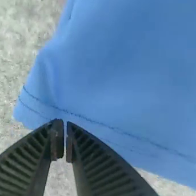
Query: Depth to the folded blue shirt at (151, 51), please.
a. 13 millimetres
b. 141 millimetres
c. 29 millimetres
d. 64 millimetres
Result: b. 141 millimetres
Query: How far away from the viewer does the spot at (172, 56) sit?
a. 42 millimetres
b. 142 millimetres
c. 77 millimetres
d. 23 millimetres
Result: b. 142 millimetres
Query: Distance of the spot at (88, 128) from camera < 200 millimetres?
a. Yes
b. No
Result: a. Yes
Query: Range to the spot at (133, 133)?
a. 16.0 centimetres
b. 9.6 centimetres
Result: a. 16.0 centimetres
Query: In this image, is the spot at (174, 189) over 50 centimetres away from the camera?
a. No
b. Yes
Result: a. No
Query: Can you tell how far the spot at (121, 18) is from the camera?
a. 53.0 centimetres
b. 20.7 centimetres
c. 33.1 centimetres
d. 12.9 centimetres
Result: d. 12.9 centimetres
